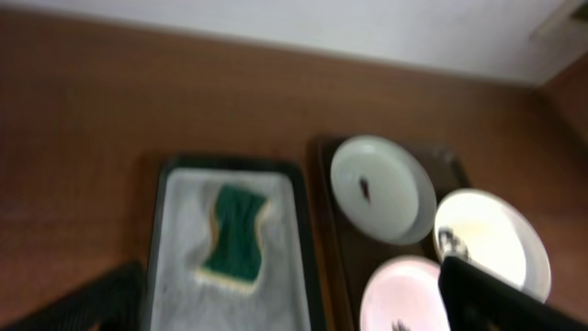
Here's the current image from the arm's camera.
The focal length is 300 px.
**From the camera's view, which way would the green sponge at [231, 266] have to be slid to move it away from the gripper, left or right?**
Left

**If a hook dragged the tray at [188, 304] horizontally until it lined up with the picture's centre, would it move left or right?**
Right

